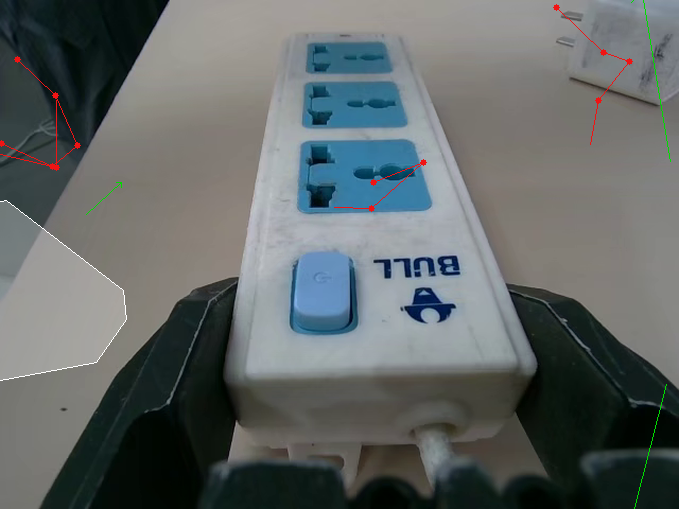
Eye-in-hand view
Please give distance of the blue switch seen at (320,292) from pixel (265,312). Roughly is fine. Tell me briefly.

Around 11 millimetres, point to point.

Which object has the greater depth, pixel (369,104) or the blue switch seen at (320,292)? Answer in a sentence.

Pixel (369,104) is further away.

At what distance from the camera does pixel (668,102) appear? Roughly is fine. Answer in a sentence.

It's about 210 millimetres away.

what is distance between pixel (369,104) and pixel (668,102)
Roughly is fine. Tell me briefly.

Looks like 176 millimetres.

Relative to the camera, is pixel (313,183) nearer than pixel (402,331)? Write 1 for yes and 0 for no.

0

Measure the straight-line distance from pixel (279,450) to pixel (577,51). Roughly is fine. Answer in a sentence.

The distance is about 230 millimetres.

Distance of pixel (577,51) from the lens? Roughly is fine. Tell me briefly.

209 millimetres, roughly.

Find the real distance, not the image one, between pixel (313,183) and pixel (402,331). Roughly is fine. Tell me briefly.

Roughly 47 millimetres in a straight line.

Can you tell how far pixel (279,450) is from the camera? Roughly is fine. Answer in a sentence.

I'd estimate 100 millimetres.

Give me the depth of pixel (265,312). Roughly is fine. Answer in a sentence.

Its depth is about 78 millimetres.

